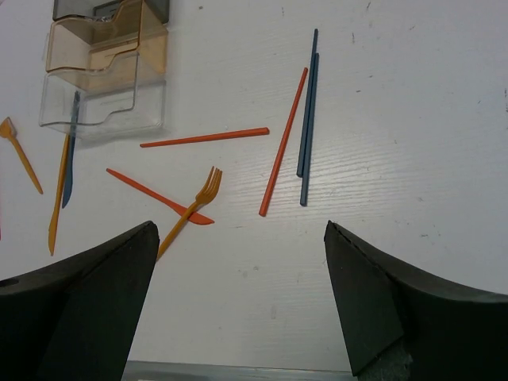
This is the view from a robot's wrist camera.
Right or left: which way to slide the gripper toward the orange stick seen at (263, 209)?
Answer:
Right.
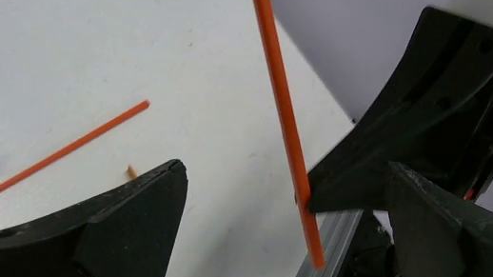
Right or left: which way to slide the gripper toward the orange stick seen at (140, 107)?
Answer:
Left.
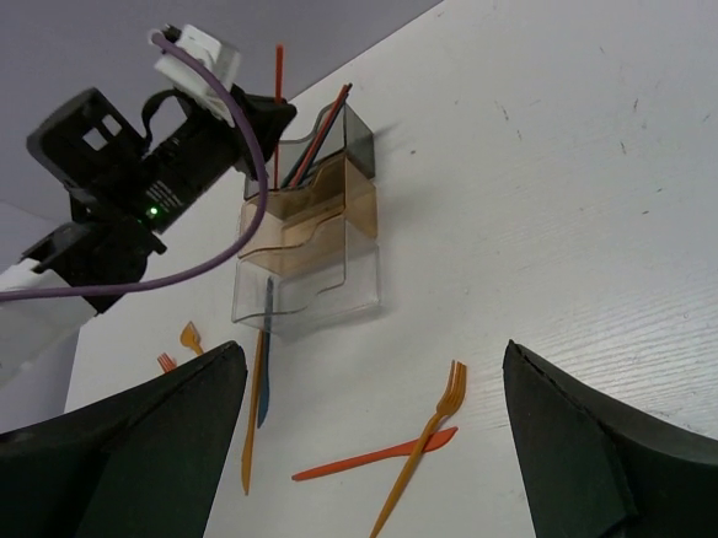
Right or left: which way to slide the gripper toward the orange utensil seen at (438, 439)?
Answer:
Right.
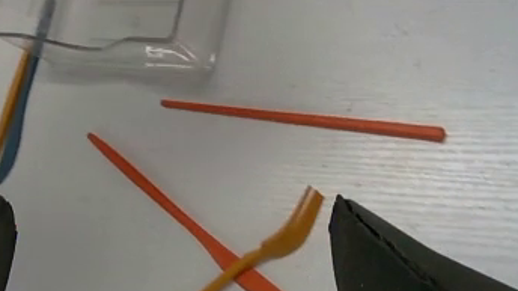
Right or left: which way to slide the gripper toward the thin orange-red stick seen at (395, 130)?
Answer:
Right.
